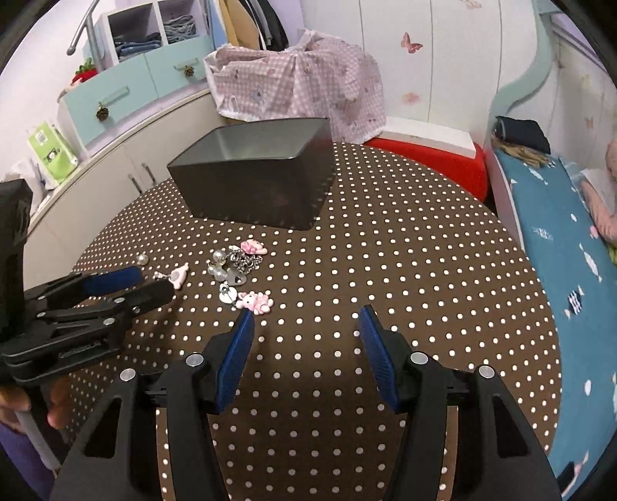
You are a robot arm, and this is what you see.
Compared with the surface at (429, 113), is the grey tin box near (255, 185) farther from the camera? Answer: no
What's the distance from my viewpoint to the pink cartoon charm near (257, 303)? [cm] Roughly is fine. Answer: Depth: 16cm.
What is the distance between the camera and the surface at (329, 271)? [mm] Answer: Its depth is about 172mm.
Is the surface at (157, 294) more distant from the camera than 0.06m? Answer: yes
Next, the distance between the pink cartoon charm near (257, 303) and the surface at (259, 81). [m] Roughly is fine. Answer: About 0.88m.
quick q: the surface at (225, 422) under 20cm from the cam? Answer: yes
